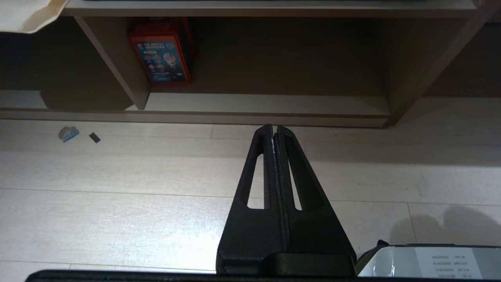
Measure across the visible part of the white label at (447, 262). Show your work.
Actual span ≈ 9.9 cm
Opposite edges: (418, 262), (477, 263)
Span in the image = sqrt((477 - 418)^2 + (263 - 262)^2) = 59 px
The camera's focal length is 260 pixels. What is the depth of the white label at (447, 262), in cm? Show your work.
Depth = focal length * actual span / span in the image = 260 * 9.9 / 59 = 43.6 cm
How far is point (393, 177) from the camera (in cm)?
77.1
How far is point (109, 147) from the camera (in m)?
0.839
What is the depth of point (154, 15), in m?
0.520
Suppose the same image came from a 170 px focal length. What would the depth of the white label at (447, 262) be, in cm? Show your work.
Depth = focal length * actual span / span in the image = 170 * 9.9 / 59 = 28.5 cm
